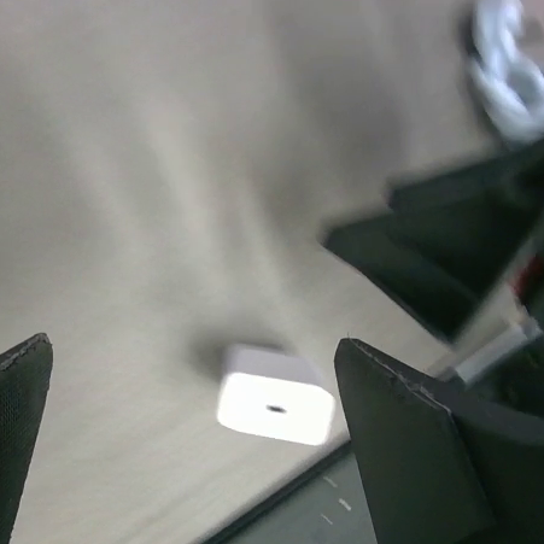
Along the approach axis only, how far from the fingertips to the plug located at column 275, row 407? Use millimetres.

32 mm

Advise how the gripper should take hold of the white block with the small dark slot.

Grip gently by opposite sides

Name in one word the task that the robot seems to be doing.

Grasping

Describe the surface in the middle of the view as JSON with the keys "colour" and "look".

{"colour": "greyish beige", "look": "smooth and flat"}

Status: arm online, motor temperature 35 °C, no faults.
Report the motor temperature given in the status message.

35 °C

